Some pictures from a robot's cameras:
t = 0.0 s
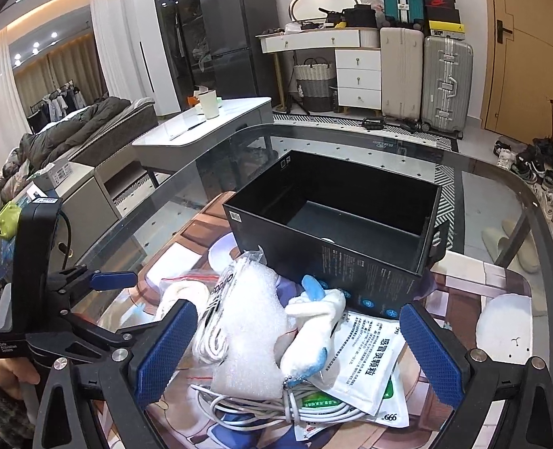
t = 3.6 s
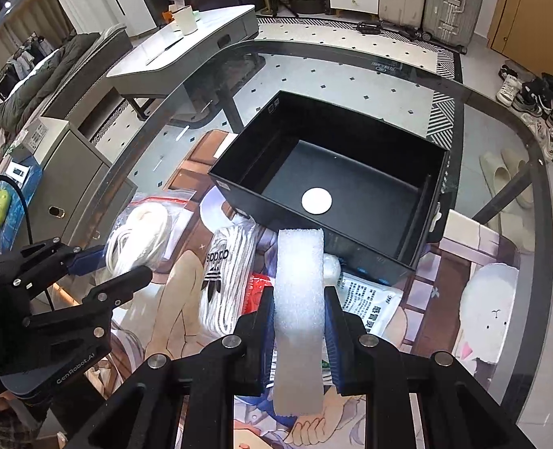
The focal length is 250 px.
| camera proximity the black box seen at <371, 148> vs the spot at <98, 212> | black box seen at <371, 148> |
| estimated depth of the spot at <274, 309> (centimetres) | 10.8 |
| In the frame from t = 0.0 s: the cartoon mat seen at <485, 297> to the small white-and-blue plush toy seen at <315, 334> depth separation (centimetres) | 2.7 |
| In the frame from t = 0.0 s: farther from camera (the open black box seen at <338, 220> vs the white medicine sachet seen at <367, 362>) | open black box |
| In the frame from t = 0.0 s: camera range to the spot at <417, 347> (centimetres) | 7.8 |
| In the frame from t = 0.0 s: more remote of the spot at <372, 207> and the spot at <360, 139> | spot at <360, 139> |
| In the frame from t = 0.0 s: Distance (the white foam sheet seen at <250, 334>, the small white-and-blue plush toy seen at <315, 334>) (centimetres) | 4.1 |
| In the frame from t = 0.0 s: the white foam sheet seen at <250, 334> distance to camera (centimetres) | 13.6 |
